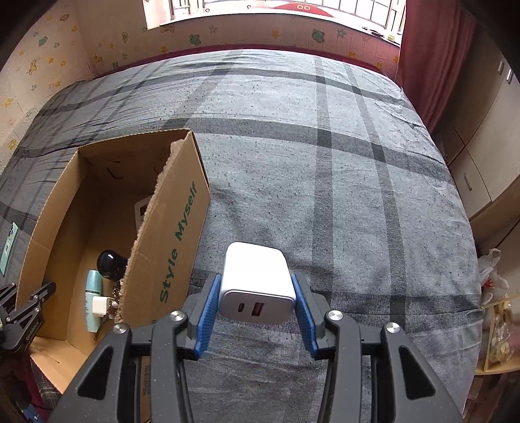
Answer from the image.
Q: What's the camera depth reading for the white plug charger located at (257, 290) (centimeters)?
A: 9.9
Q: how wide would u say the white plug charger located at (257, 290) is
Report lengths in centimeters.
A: 4.0
